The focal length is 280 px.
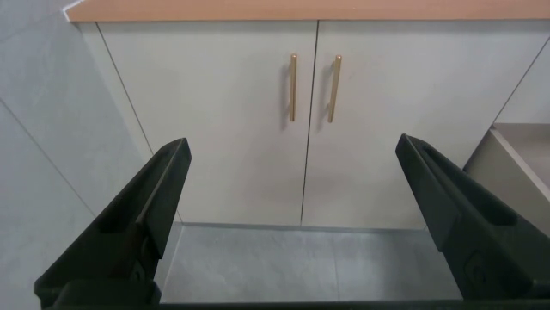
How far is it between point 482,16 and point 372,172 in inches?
15.45

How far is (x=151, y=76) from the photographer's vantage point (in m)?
0.55

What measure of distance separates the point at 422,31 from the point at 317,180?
0.42 meters

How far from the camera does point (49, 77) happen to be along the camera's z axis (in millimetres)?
439

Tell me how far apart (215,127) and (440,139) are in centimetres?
51.2

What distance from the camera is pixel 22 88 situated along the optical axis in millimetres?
396

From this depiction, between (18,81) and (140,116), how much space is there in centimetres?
24.6

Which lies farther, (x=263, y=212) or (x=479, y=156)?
(x=263, y=212)

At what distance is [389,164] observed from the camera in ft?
2.28

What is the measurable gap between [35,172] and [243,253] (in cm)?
68.3

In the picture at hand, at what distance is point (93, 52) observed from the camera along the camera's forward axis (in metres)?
0.53

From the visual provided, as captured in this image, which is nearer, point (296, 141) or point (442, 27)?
point (442, 27)

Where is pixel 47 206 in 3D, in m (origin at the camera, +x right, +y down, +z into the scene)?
(-0.362, 0.076, 0.440)

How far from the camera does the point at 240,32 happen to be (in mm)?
482

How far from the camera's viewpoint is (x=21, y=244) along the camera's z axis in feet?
1.31

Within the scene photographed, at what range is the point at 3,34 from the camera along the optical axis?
37.2 cm

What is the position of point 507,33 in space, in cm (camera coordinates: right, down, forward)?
(38.6, -20.8, 46.0)

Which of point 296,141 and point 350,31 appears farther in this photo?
point 296,141

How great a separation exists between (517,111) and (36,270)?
36.08 inches

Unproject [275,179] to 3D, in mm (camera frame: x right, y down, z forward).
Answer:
(2, 56, 760)

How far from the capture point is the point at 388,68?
51.5 centimetres

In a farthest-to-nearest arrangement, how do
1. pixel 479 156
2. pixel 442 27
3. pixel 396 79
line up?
pixel 479 156, pixel 396 79, pixel 442 27

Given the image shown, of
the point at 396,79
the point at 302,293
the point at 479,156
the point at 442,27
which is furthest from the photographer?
the point at 302,293
